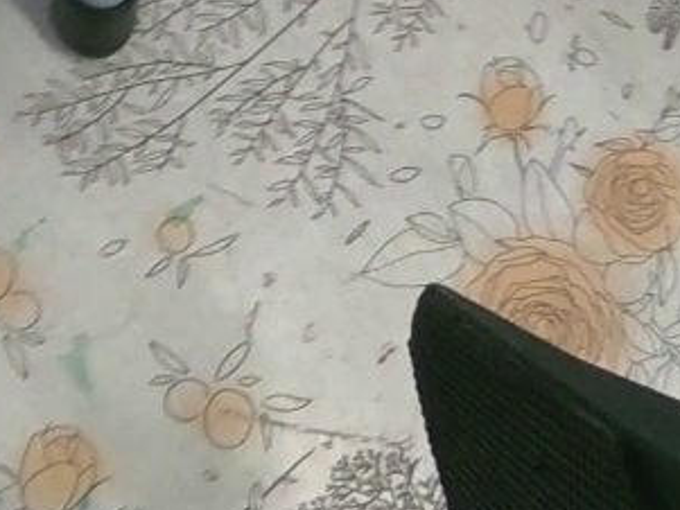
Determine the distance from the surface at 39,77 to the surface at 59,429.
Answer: approx. 79 mm
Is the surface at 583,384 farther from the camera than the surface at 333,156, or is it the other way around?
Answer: the surface at 333,156
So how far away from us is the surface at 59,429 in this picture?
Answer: approx. 203 mm
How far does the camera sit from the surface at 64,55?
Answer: approx. 216 mm
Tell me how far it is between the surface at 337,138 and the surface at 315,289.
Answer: approx. 37 mm
